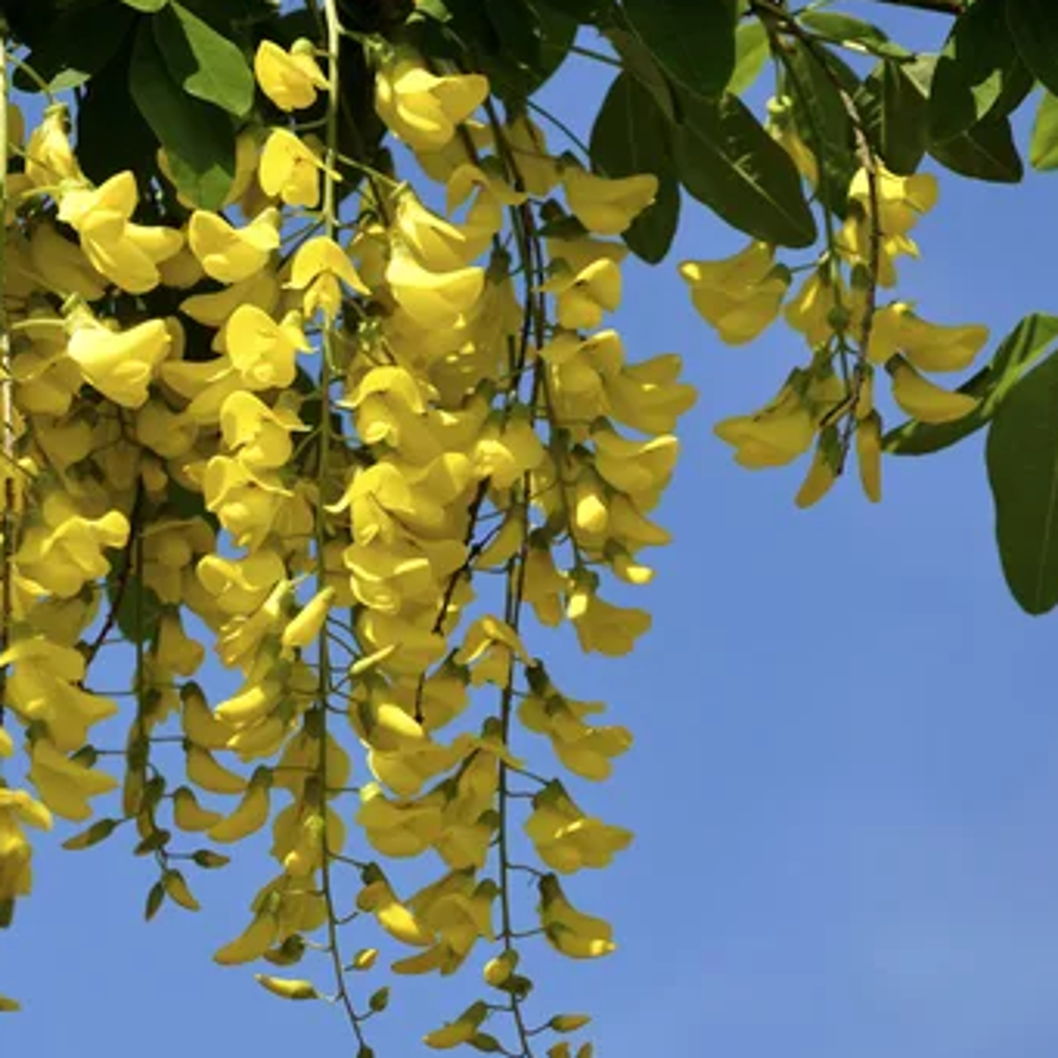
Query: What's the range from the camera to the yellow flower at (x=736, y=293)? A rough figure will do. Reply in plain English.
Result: Close to 0.73 metres.
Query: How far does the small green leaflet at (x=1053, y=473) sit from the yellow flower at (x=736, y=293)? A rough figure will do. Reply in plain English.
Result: Just about 0.08 metres.
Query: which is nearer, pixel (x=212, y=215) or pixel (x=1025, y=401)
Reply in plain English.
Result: The closer one is pixel (x=212, y=215).
